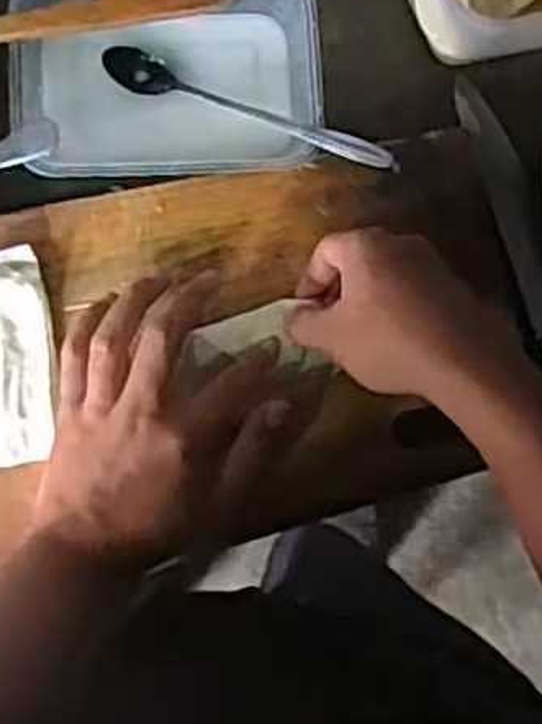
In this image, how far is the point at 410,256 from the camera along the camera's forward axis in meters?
0.48

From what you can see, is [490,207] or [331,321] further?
[490,207]

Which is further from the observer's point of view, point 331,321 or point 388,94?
point 388,94

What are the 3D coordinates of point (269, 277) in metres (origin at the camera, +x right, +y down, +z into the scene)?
(-0.001, -0.048, 0.558)

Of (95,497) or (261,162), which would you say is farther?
(261,162)

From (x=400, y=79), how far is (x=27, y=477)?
327mm

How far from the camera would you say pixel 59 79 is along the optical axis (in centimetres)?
56.4

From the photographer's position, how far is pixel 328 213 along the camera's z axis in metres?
0.56

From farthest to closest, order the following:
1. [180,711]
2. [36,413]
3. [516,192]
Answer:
[516,192] > [36,413] > [180,711]

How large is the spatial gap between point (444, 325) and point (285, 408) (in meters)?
0.11

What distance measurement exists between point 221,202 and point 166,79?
0.277ft

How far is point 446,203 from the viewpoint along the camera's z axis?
0.57 meters

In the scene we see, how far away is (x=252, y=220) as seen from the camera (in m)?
0.56

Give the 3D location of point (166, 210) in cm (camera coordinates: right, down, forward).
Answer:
(-5.9, -8.5, 55.1)

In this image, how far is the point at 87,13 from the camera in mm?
521

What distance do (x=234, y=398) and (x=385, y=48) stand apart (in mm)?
254

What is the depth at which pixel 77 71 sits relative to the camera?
1.858 ft

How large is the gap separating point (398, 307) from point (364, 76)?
22.0 centimetres

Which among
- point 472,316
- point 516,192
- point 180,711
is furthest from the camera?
point 516,192

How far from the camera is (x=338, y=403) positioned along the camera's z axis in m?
0.56

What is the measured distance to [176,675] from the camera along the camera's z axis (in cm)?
43.0

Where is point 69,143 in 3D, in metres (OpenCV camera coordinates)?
(-0.117, -0.127, 0.565)

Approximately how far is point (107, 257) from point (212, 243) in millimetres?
59
